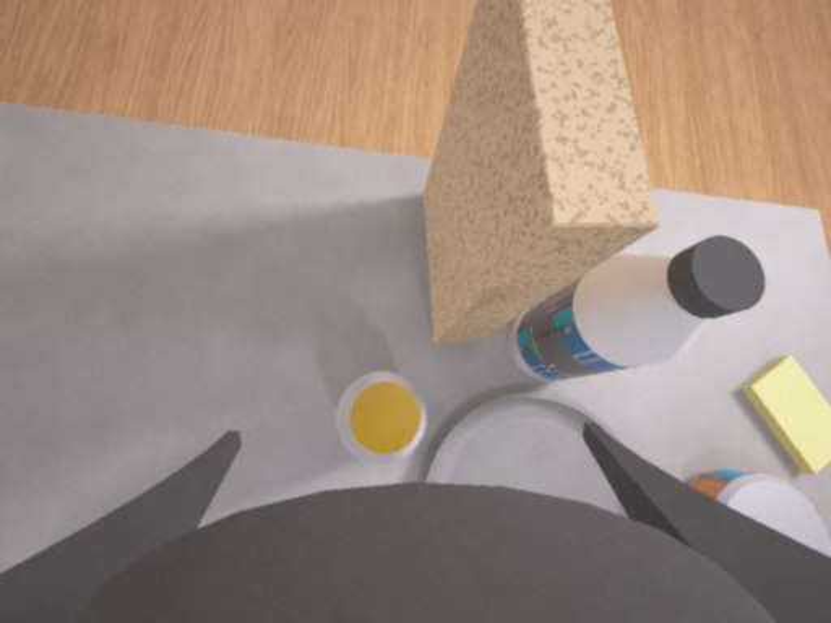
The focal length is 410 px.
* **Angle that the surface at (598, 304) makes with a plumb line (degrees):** 24
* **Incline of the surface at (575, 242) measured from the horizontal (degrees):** 90
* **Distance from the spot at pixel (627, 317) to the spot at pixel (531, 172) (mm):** 93
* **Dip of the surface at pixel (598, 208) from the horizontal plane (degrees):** 0
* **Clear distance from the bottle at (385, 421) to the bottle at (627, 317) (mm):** 84
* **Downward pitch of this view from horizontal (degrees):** 74
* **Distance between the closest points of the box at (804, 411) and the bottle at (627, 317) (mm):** 129
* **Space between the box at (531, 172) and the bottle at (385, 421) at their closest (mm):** 41
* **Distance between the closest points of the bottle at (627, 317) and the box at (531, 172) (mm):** 24
